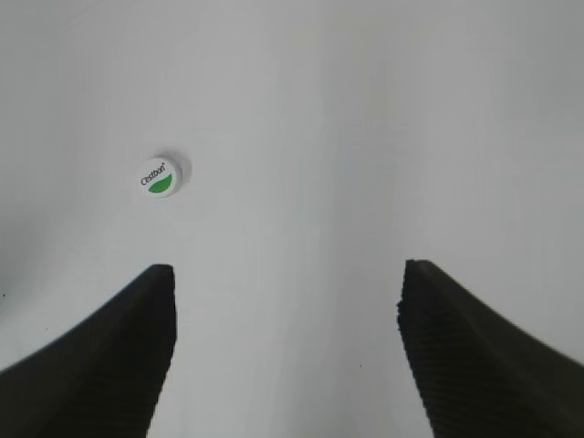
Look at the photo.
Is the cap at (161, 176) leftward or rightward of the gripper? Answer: left
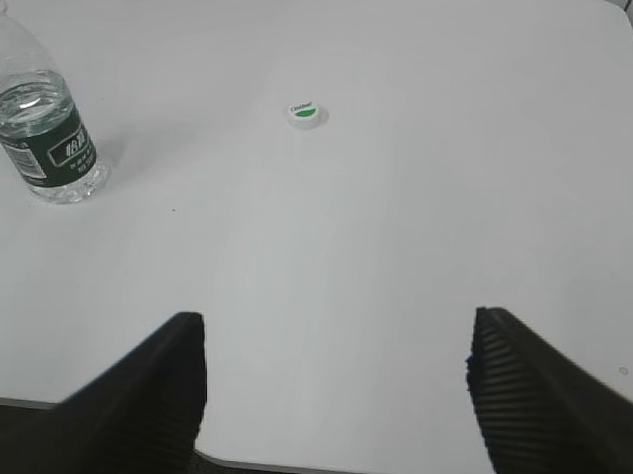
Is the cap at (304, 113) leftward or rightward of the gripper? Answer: left
